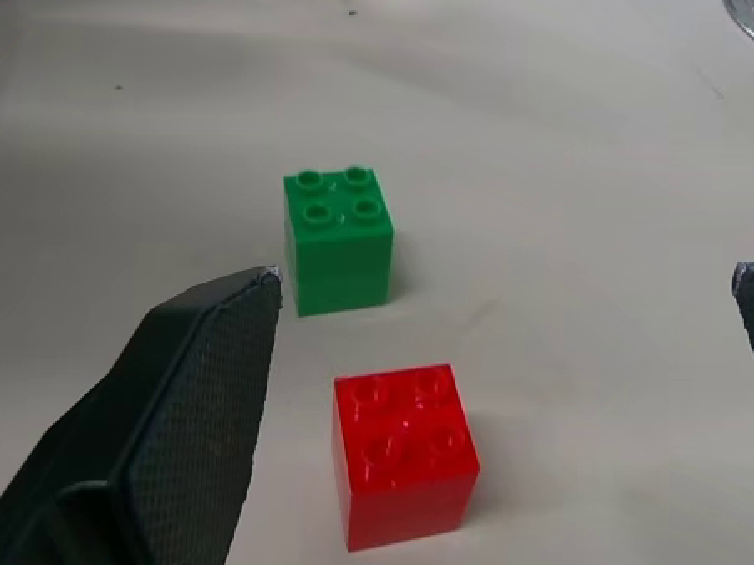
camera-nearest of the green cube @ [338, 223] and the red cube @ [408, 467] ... red cube
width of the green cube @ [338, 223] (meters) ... 0.033
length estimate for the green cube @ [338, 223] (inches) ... 1.8
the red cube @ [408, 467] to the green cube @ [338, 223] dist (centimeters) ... 8.2
